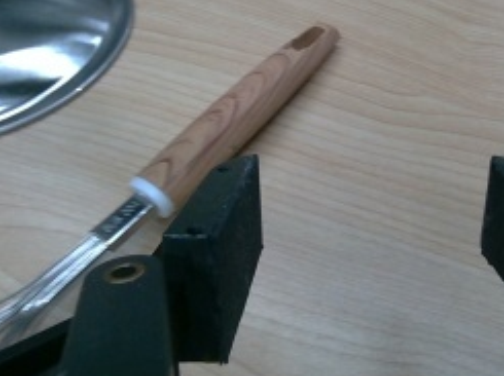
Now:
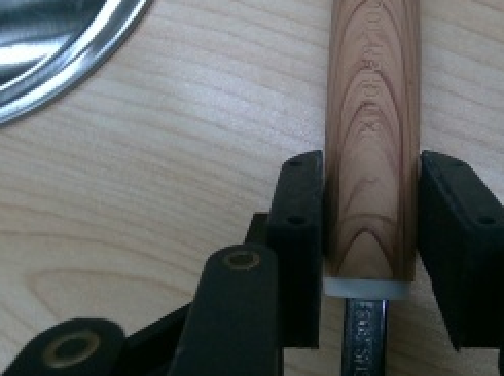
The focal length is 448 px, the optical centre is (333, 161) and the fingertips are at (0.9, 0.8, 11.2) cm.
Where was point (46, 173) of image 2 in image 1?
[4, 167]
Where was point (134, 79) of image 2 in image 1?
[81, 116]
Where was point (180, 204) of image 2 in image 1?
[96, 186]
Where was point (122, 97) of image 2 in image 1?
[70, 125]
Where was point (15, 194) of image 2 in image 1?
out of view
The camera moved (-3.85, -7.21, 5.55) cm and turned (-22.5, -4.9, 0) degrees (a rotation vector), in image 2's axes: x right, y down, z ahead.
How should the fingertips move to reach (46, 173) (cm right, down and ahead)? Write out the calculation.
Match in image 1: (4, 167)
Lens distortion: small
With the camera's turn undone = (4, 167) rotated by (22.5, 4.9, 0) degrees = (39, -12)
Disparity in y = -12 − 173 = -185 px
Pixels from centre = -12 − 161 = -173 px
Depth = (focal length × move down − pixels from centre × move ahead) / disparity = (448 × (-7.21) − (-173) × 5.55) / (-185) = (-3230.08 − (-960.15)) / (-185) = -2269.93 / (-185) = 12.3 cm
Right of the camera = (x − centre x) × depth / focal length = (46 − 333) × 12.3 / 448 = -7.9 cm
Down from the camera = (y − centre y) × depth / focal length = (173 − 161) × 12.3 / 448 = 0.3 cm
Offset = (right, down, depth) − fingertips = (-7.9, 0.3, 12.3) − (0.9, 0.8, 11.2) = (-8.8, -0.5, 1.1) cm
Between the fingers? no
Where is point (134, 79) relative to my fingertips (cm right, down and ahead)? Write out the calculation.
Match in image 1: (81, 116)
Lens distortion: small
With the camera's turn undone = (81, 116) rotated by (22.5, 4.9, 0) degrees = (102, -73)
Disparity in y = -73 − 79 = -152 px
Pixels from centre = -73 − 161 = -234 px
Depth = (focal length × move down − pixels from centre × move ahead) / disparity = (448 × (-7.21) − (-234) × 5.55) / (-152) = (-3230.08 − (-1298.7)) / (-152) = -1931.38 / (-152) = 12.7 cm
Right of the camera = (x − centre x) × depth / focal length = (134 − 333) × 12.7 / 448 = -5.6 cm
Down from the camera = (y − centre y) × depth / focal length = (79 − 161) × 12.7 / 448 = -2.3 cm
Offset = (right, down, depth) − fingertips = (-5.6, -2.3, 12.7) − (0.9, 0.8, 11.2) = (-6.5, -3.1, 1.5) cm
Between the fingers? no
